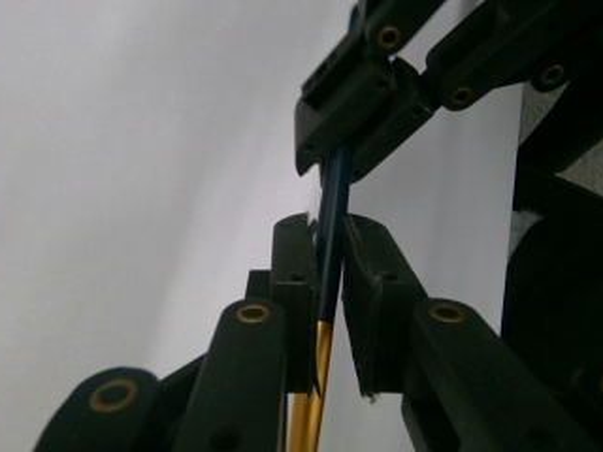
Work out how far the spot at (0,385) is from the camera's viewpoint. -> Approximately 163 mm
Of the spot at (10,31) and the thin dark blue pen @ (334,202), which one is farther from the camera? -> The spot at (10,31)
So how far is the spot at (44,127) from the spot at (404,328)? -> Approximately 207 mm
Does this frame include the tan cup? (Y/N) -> N
